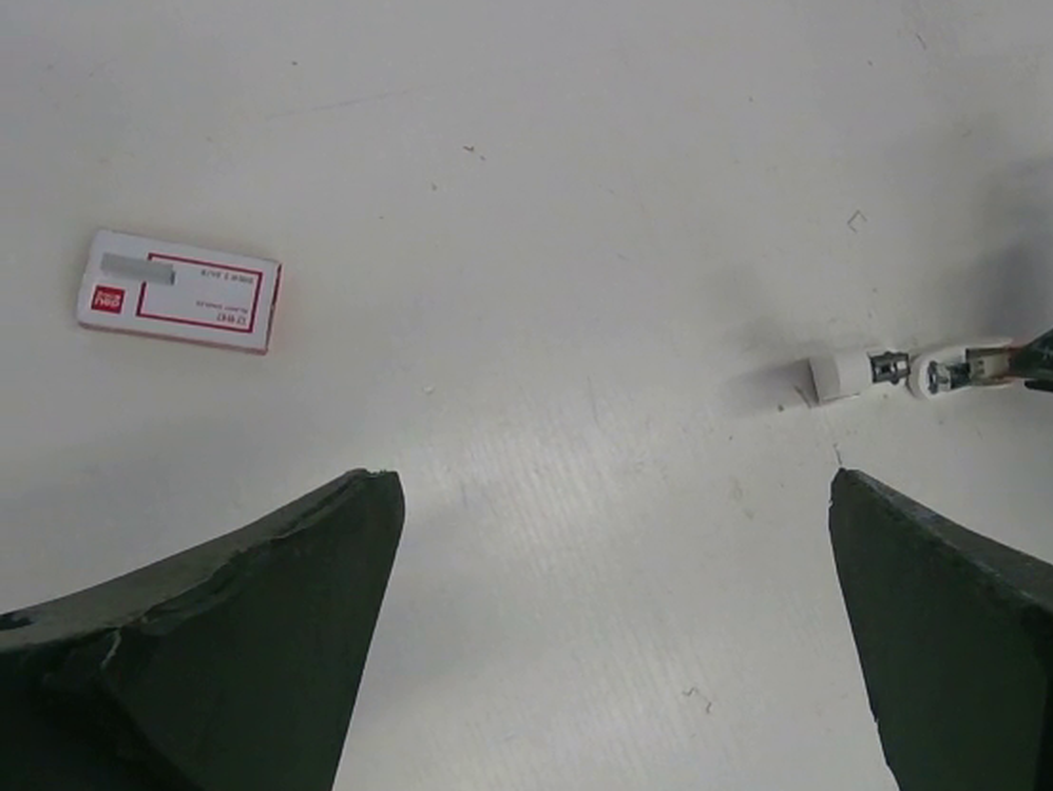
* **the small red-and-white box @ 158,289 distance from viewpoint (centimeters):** 29.4
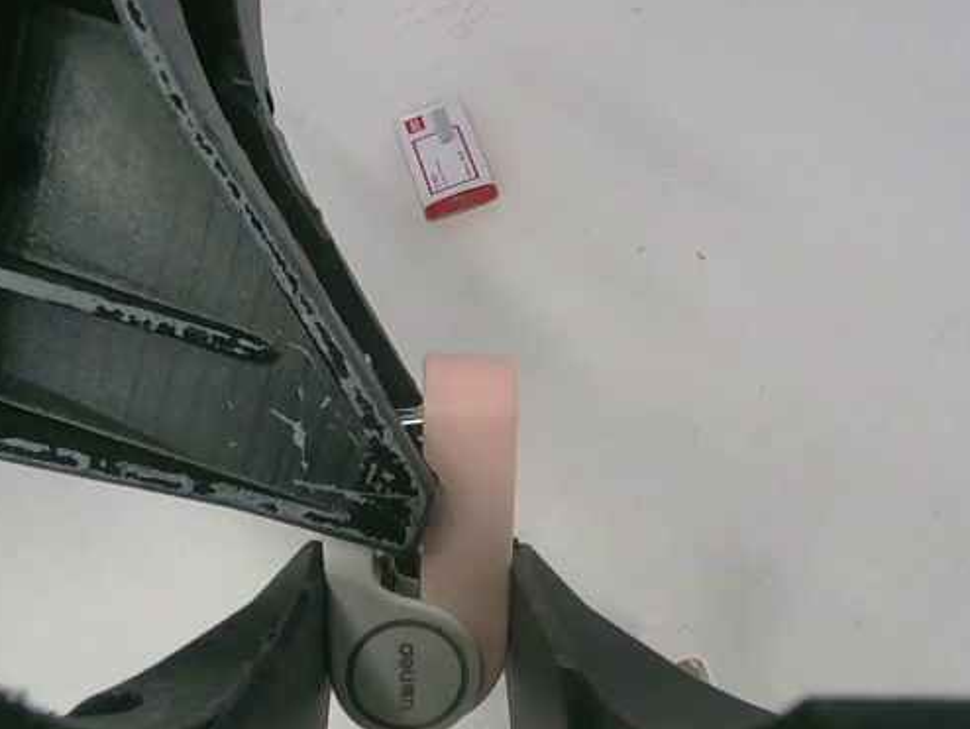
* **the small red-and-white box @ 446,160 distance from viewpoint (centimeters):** 39.9
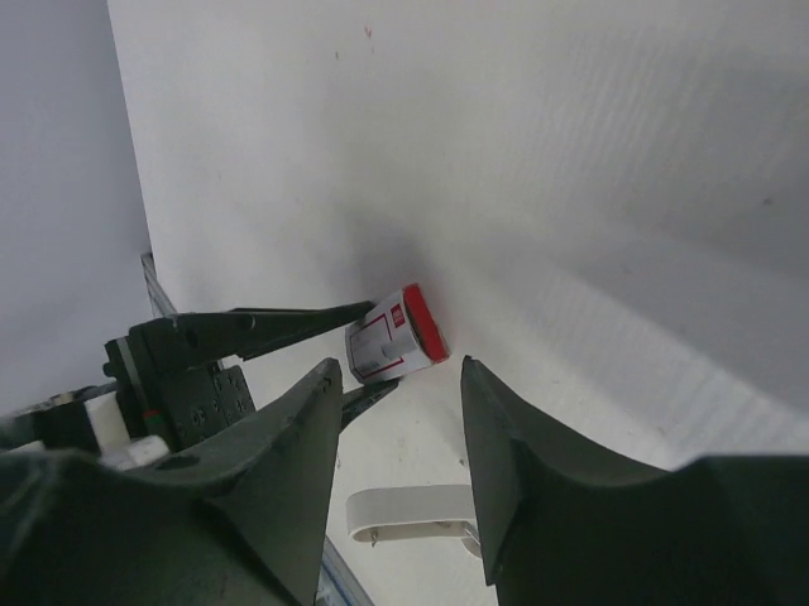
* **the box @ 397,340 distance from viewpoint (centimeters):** 23.6
